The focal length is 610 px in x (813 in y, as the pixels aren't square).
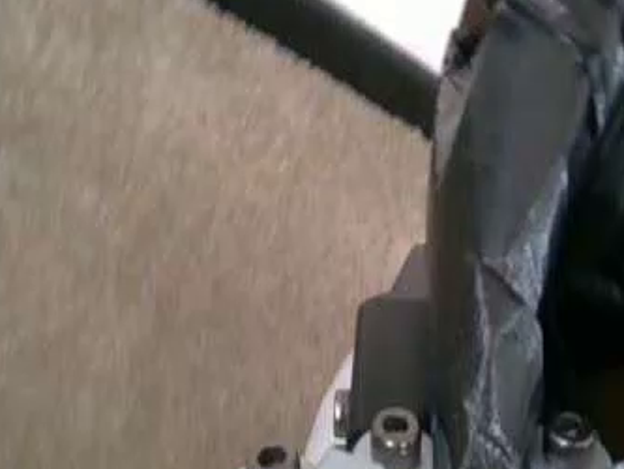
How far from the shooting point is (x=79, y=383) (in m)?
0.365

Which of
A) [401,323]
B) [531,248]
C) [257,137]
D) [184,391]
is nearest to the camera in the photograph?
[531,248]

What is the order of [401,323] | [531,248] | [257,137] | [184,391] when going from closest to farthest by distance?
[531,248]
[401,323]
[184,391]
[257,137]

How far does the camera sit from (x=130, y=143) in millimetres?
426

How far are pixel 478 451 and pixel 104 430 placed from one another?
316 millimetres

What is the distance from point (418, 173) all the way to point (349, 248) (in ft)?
0.347

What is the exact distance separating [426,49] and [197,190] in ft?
0.692

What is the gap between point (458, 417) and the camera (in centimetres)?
9.1

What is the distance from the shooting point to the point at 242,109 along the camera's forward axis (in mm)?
480

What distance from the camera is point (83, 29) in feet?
1.417

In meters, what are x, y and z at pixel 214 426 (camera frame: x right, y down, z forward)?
(-0.061, 0.093, 0.397)

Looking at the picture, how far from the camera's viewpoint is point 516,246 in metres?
0.095

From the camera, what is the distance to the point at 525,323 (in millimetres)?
93

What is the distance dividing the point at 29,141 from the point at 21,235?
46 mm

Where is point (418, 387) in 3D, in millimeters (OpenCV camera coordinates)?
(19, 20, 106)

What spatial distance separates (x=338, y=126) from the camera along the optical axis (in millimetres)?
525

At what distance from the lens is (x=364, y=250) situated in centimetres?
50.5

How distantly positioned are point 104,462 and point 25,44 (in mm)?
201

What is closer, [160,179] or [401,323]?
[401,323]

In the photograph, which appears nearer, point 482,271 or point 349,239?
point 482,271

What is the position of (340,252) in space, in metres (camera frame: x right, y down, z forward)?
(0.025, 0.011, 0.490)

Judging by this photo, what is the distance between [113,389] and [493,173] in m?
0.320
